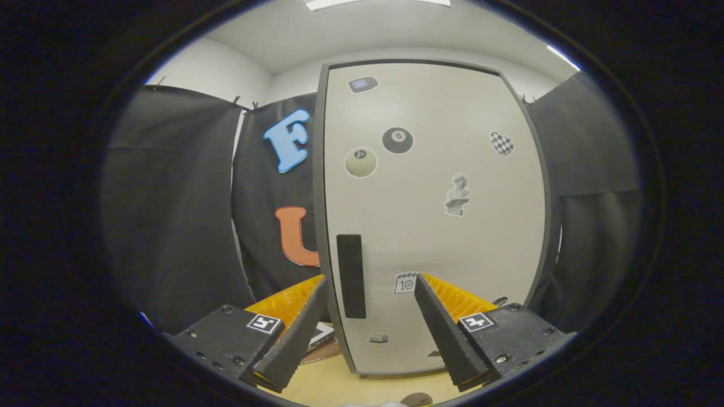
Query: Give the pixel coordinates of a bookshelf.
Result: I can't find the bookshelf in this picture.
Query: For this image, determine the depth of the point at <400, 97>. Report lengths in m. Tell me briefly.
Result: About 0.26 meters.
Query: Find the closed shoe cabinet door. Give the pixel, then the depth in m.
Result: <435, 215>, 0.25 meters
